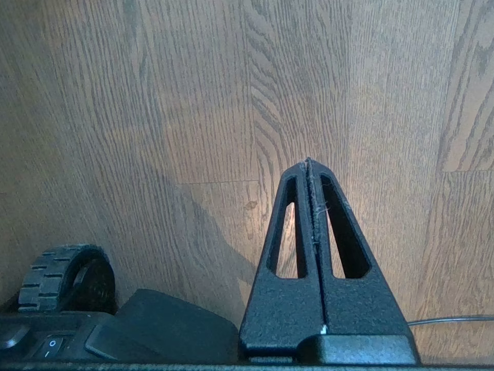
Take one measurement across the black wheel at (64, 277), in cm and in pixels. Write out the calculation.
Actual span ≈ 12.2 cm
Endpoints: (24, 277), (113, 279)
Span in the image = √((113 − 24)² + (279 − 277)²) = 89 px
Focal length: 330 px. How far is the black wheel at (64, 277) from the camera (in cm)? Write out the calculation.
Depth = focal length × actual span / span in the image = 330 × 12.2 / 89 = 45.2 cm
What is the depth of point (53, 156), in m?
0.473
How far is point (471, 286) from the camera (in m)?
0.537
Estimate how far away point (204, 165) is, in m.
0.471
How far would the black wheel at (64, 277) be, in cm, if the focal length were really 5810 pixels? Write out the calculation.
Depth = focal length × actual span / span in the image = 5810 × 12.2 / 89 = 796.4 cm
